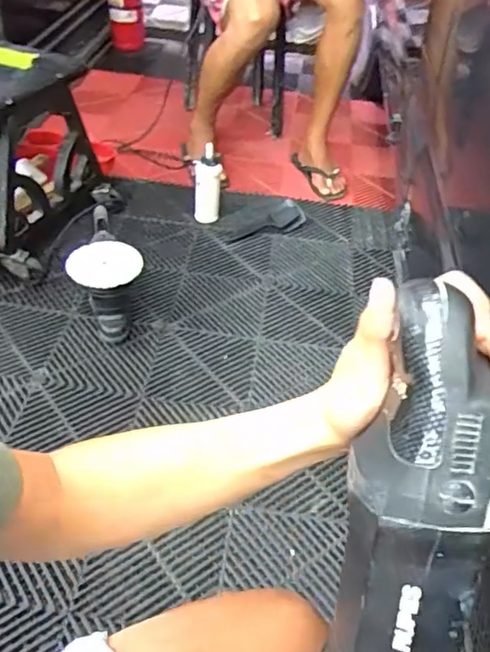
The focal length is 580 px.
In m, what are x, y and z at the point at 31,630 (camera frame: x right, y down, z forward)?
(-0.278, 0.396, 0.738)

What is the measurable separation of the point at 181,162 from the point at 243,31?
0.441 meters

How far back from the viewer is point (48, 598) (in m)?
0.769

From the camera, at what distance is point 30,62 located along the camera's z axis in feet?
4.278

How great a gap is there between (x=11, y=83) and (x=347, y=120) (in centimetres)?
130.0

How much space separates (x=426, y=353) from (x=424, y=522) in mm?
82

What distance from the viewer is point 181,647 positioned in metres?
0.462

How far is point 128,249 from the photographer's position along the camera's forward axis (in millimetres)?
1111

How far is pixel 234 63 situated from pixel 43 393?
0.931 m

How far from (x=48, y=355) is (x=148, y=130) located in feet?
3.950

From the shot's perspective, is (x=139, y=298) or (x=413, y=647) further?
(x=139, y=298)

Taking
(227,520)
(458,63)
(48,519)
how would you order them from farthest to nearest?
1. (458,63)
2. (227,520)
3. (48,519)

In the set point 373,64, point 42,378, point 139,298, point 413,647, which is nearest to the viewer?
point 413,647

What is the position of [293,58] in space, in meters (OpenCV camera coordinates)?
(0.206, -1.152, 2.542)

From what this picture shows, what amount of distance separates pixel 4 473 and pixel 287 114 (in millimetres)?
2098

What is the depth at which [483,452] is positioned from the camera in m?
0.268

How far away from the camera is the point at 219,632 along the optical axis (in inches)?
18.76

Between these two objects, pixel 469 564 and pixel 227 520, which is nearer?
pixel 469 564

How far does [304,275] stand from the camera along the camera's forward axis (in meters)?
1.360

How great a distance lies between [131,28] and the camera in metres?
2.636

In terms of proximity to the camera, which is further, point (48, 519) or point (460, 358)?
point (48, 519)

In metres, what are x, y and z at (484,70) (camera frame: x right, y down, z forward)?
(0.712, -0.758, 1.770)

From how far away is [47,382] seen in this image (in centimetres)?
106.5
